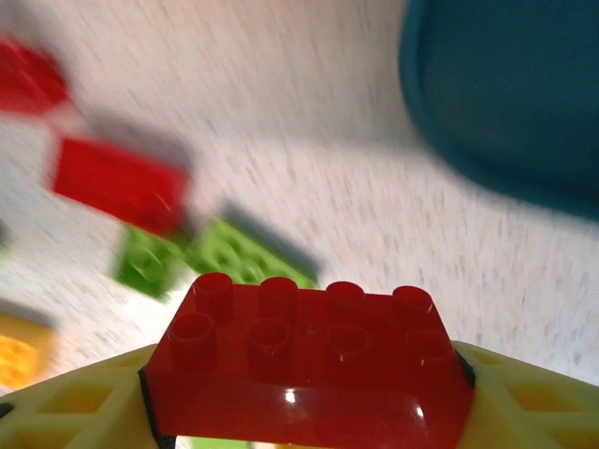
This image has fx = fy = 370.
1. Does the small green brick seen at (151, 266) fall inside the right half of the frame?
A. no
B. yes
A
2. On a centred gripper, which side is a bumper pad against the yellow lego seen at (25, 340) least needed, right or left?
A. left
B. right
B
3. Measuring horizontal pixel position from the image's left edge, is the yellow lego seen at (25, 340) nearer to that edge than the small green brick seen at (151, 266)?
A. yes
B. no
A
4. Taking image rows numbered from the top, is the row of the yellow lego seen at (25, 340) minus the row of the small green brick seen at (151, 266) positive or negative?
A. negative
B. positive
B
